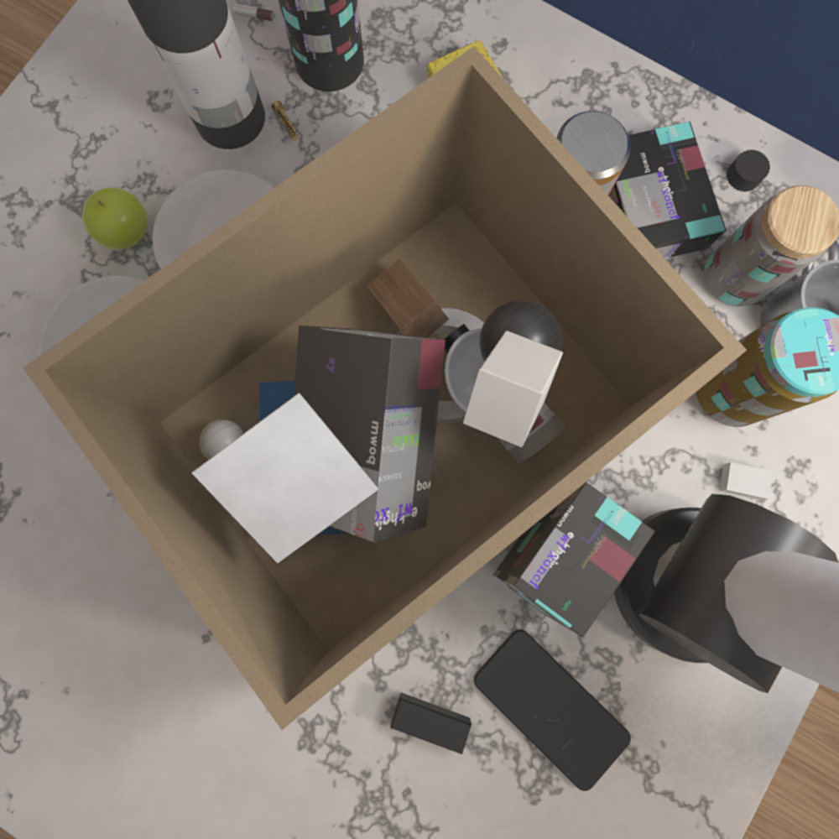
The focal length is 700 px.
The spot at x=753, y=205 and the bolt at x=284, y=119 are 505 mm apart.
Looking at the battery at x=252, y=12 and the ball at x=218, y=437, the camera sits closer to the ball.
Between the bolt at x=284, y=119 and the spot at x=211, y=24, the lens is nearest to the spot at x=211, y=24.
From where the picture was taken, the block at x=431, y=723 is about 624 mm away.
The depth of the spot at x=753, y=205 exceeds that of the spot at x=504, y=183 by 132 mm.
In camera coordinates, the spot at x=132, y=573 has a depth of 672 mm.
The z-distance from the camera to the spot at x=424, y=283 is 719 mm.
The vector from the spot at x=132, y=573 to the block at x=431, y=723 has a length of 317 mm.
